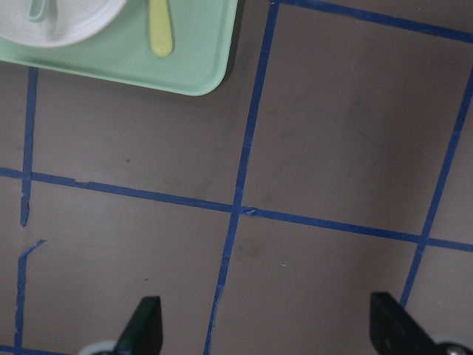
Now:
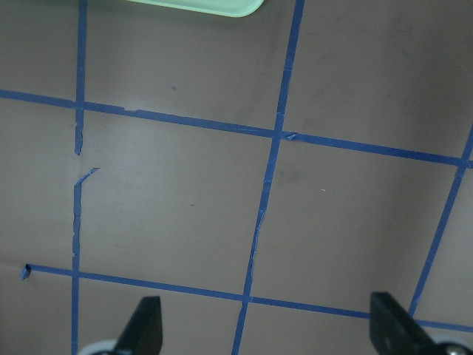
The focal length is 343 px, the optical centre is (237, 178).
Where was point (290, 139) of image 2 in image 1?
[249, 214]
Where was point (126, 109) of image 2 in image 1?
[76, 180]
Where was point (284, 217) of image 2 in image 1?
[244, 292]
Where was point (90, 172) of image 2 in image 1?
[36, 245]
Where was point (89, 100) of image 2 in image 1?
[37, 170]
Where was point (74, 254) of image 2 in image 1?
[17, 330]
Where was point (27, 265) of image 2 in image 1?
out of view
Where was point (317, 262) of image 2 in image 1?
[277, 338]
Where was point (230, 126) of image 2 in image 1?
[187, 200]
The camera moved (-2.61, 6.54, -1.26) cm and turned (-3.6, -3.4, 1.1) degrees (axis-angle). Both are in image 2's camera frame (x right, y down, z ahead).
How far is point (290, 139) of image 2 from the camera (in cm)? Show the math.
In image 1: (249, 214)
Lens distortion: small
With the camera's turn undone = (249, 214) rotated by (3.6, 3.4, -1.1) degrees = (270, 192)
Disparity in y = 192 - 139 = 53 px
Pixels from centre = 192 - 178 = 14 px
Depth = (focal length * move down - pixels from centre * move ahead) / disparity = (343 * 6.54 - 14 * (-1.26)) / 53 = (2243.22 - (-17.64)) / 53 = 2260.86 / 53 = 42.7 cm
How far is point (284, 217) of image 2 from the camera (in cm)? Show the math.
In image 1: (244, 292)
Lens distortion: small
With the camera's turn undone = (244, 292) rotated by (3.6, 3.4, -1.1) degrees = (266, 268)
Disparity in y = 268 - 217 = 51 px
Pixels from centre = 268 - 178 = 90 px
Depth = (focal length * move down - pixels from centre * move ahead) / disparity = (343 * 6.54 - 90 * (-1.26)) / 51 = (2243.22 - (-113.4)) / 51 = 2356.62 / 51 = 46.2 cm
